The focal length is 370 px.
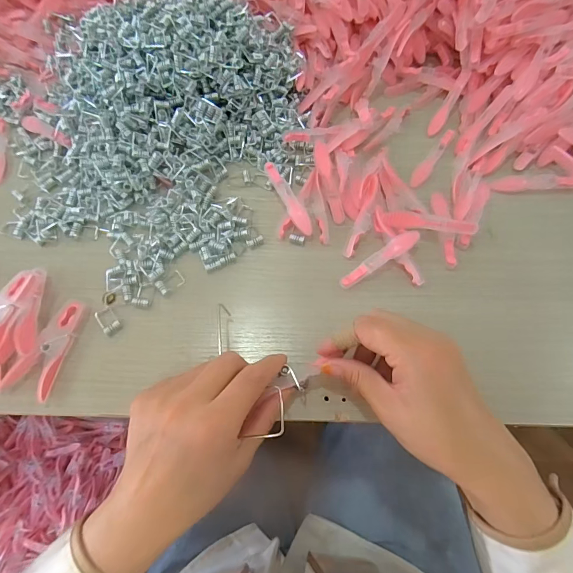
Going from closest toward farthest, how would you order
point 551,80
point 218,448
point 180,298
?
point 218,448 → point 180,298 → point 551,80

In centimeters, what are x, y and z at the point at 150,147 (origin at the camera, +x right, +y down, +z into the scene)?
(-12.6, -12.9, 35.0)

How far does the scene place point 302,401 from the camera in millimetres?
284

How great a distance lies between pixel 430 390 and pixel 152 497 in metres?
0.175

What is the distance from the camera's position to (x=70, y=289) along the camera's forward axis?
12.50 inches

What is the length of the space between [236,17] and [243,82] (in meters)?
0.070

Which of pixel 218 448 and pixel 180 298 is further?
pixel 180 298

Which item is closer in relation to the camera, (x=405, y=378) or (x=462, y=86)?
(x=405, y=378)

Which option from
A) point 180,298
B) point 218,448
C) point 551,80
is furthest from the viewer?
point 551,80

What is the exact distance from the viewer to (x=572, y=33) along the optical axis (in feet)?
1.181

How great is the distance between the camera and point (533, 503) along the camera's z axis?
21.6cm

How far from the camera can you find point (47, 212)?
0.342m

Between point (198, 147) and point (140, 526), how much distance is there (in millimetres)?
304

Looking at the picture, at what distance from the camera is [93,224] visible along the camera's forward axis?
1.117ft

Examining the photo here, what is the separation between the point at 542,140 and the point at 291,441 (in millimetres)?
447

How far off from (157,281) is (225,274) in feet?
0.189

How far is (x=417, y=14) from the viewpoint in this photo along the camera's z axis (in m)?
0.374

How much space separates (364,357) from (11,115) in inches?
16.72

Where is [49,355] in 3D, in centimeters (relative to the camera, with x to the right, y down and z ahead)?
(-18.2, 5.3, 28.7)

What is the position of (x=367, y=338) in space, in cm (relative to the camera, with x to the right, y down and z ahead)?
(5.2, 3.3, 23.7)

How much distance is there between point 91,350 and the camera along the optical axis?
298 mm

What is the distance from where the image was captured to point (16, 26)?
1.299 feet

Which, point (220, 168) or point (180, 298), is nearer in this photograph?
point (180, 298)
